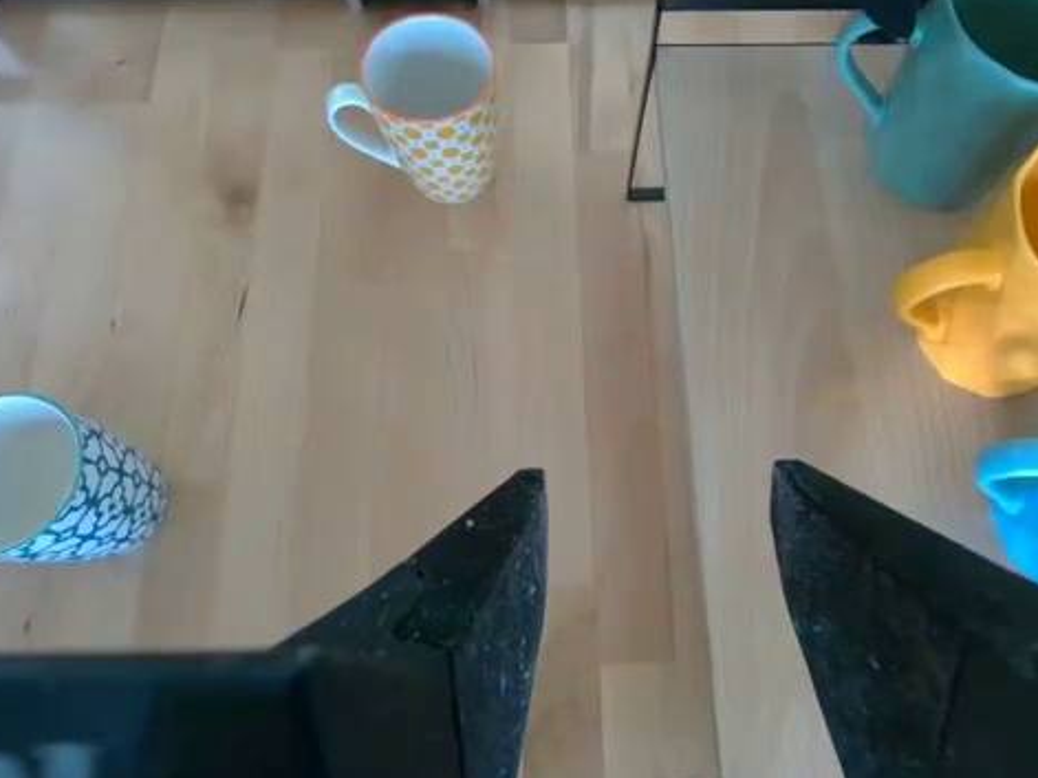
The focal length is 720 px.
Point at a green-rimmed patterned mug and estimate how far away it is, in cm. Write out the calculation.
Pixel: (27, 488)
Endpoints: (23, 395), (23, 560)
Apparent span = 560 - 395 = 165 px
True span ≈ 8.5 cm
Depth = focal length · true span / apparent span = 720 · 8.5 / 165 = 37.1 cm
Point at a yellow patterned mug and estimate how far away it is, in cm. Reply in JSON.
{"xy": [424, 93], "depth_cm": 45.8}
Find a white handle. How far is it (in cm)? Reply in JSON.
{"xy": [347, 98], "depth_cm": 44.4}
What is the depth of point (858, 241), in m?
0.356
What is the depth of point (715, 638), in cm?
29.6
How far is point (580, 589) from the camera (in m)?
0.444
